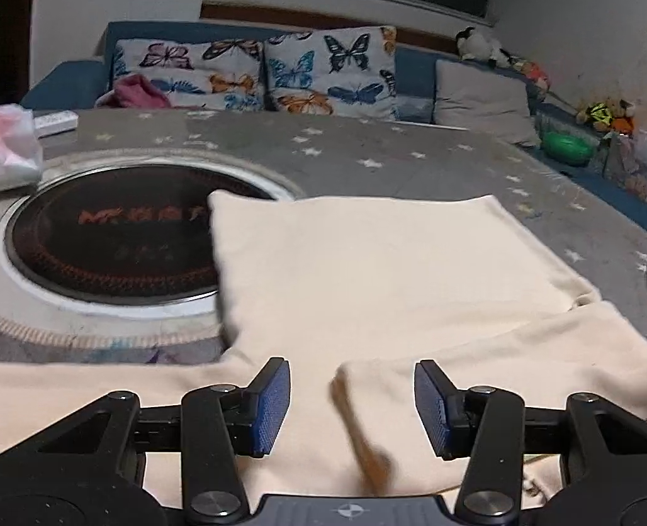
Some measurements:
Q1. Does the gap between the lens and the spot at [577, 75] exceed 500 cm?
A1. No

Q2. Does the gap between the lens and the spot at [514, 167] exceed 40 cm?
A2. Yes

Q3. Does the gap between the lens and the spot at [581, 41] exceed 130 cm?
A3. Yes

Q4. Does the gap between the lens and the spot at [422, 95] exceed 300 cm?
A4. No

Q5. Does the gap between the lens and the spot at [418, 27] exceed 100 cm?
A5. Yes

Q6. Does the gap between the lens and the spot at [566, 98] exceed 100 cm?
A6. Yes

